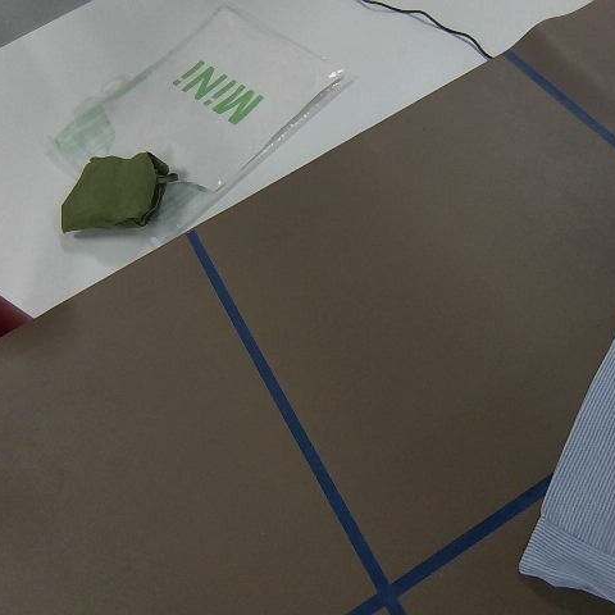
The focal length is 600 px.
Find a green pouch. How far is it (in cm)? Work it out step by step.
Pixel: (115, 192)
Endpoints: (70, 194), (164, 188)
Size in the image = √((164 − 70)² + (194 − 188)²) = 94 px
Actual size ≈ 12.6 cm
Depth = focal length × actual size / size in the image = 600 × 12.6 / 94 = 80.4 cm
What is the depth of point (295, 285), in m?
0.567
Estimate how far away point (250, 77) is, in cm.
87.5
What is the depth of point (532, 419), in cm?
47.1
